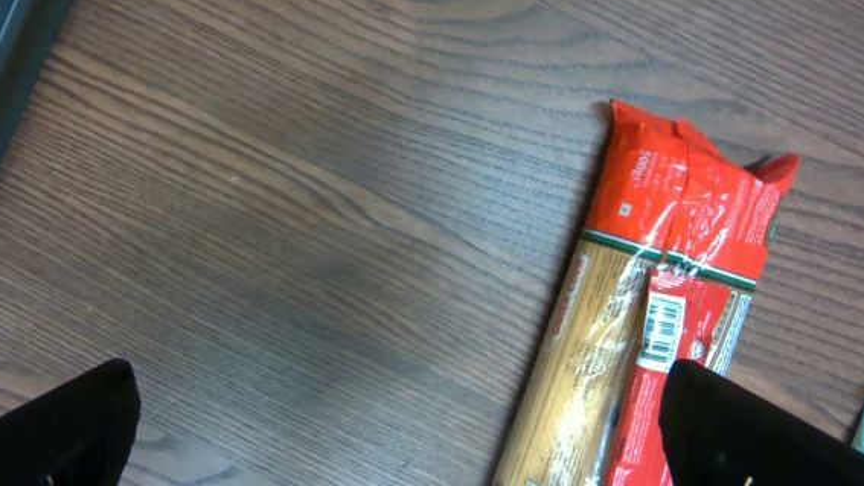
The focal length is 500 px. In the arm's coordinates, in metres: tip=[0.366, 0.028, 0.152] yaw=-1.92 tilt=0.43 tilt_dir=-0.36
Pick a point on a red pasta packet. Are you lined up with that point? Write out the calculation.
Red pasta packet: pixel (716, 236)
Where the gripper would land: (388, 272)
Gap right in the picture ~ 0.144 m
Gap up in the picture ~ 0.023 m
Picture right, in the arm's axes = (cos(yaw), sin(yaw)) = (cos(-1.92), sin(-1.92)) = (-0.342, -0.940)
Picture up, in the arm's axes = (-sin(yaw), cos(yaw)) = (0.940, -0.342)
Move = gap right * picture right + gap up * picture up = 0.144 * (-0.342, -0.940) + 0.023 * (0.940, -0.342) = (-0.028, -0.143) m
New position = tip + move = (0.366, 0.028) + (-0.028, -0.143) = (0.338, -0.115) m
Distance to move = sqrt((-0.028)**2 + (-0.143)**2) = 0.146 m
Lined up (within 0.02 m)? 0.146 >= 0.02, so no
